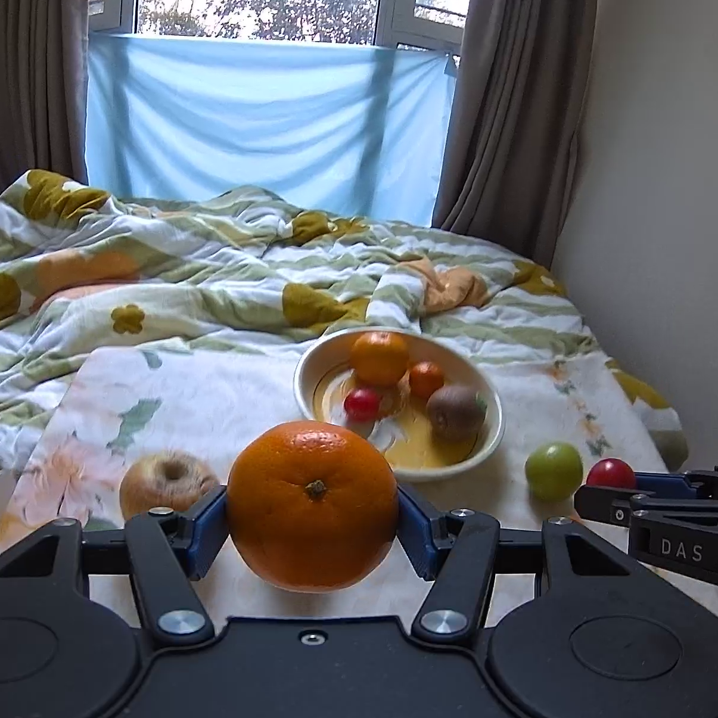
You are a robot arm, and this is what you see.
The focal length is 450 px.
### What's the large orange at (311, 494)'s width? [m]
0.049 m

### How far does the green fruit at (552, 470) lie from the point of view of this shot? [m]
0.330 m

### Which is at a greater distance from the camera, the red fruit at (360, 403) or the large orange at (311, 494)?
the red fruit

